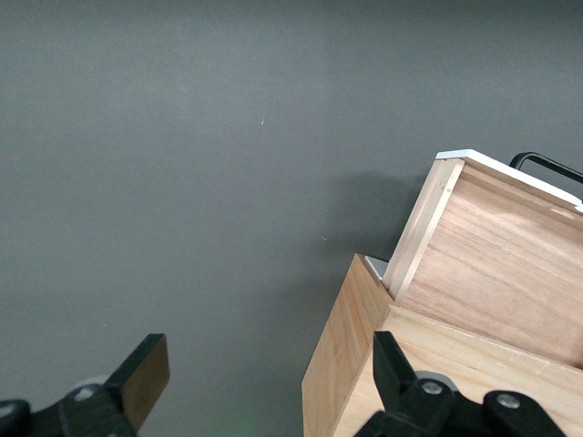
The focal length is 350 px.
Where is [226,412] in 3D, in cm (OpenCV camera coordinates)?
(-12.4, 34.9, 64.2)

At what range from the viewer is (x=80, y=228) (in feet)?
1.868

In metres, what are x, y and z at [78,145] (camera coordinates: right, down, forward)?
(-0.334, -0.120, 0.543)

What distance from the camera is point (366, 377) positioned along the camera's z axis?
387 millimetres

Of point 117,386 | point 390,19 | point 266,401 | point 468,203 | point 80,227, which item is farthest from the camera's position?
point 266,401

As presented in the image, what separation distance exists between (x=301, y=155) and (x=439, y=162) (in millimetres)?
205

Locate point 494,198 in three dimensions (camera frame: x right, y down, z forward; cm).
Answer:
(25.1, -3.1, 44.0)

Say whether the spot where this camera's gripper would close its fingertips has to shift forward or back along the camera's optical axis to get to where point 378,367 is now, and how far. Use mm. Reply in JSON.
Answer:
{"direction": "back", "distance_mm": 20}

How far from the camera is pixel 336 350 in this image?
49.1 centimetres

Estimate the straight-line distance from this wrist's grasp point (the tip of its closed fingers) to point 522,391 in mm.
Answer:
369

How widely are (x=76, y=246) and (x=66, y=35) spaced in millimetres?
321

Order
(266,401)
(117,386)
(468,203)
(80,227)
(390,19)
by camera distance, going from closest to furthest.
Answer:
(117,386)
(468,203)
(390,19)
(80,227)
(266,401)

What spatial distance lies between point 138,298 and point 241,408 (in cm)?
27.4

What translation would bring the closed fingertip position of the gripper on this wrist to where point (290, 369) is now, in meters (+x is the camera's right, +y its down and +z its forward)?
(0.003, 0.198, 0.459)

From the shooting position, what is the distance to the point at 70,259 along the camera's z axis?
1.903ft

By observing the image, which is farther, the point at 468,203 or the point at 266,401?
the point at 266,401

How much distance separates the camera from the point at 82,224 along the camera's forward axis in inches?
22.36

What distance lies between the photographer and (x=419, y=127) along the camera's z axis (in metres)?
0.540

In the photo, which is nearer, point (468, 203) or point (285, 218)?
point (468, 203)

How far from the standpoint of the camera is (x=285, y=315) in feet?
1.974

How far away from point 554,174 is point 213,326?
60.7 centimetres

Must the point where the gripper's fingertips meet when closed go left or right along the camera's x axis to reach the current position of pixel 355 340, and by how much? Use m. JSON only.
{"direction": "right", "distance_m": 0.086}

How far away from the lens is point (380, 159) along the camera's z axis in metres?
0.549

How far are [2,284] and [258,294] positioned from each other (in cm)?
43.1

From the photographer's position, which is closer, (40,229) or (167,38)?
(167,38)

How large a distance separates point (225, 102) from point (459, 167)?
1.122ft

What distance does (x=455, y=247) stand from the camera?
1.485 ft
